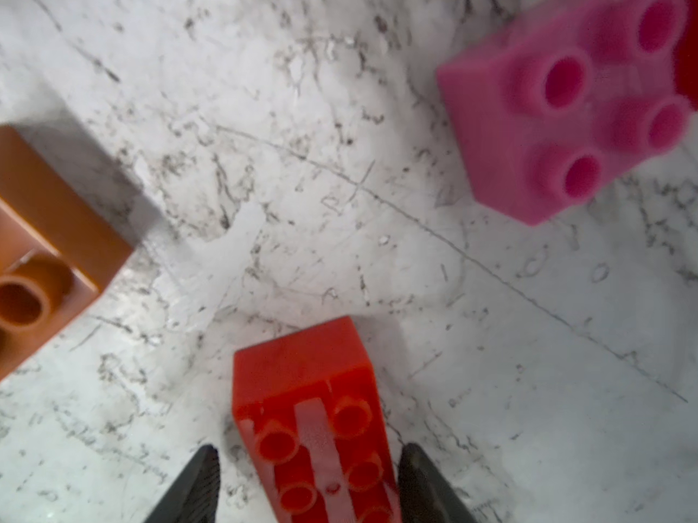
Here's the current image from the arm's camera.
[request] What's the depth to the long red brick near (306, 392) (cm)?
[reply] 7.7
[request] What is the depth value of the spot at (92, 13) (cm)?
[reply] 6.1
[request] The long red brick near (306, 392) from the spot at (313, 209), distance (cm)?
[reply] 3.8
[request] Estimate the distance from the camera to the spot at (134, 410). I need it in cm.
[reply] 8.9
